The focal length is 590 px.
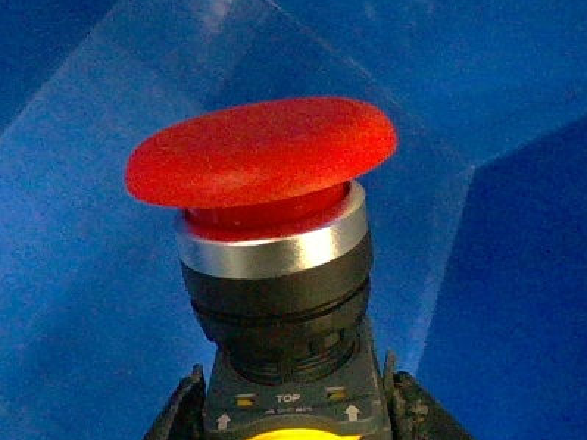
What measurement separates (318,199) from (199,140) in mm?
20

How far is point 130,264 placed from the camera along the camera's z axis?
33.8 centimetres

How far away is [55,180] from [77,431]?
0.14m

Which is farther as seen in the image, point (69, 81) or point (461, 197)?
point (461, 197)

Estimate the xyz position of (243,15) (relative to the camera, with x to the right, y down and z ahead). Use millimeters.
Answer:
(-40, -157, 463)

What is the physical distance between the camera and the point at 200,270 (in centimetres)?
8.3

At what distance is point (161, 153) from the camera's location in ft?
0.27

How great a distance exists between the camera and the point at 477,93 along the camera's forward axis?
1.573 ft

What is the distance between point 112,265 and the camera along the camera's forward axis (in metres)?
0.33

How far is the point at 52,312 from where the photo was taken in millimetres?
303

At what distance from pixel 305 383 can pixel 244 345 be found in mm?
11

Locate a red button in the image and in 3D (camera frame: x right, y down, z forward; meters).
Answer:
[271,220], at (-0.003, 0.000, 0.079)

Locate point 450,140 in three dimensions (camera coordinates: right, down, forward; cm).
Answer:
(13.4, -6.7, 52.2)

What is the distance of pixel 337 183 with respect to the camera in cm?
7.8

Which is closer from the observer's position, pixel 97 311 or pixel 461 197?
pixel 97 311

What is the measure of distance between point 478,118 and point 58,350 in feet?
1.22

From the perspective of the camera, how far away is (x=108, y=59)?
38.5 cm

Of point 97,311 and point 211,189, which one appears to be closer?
point 211,189
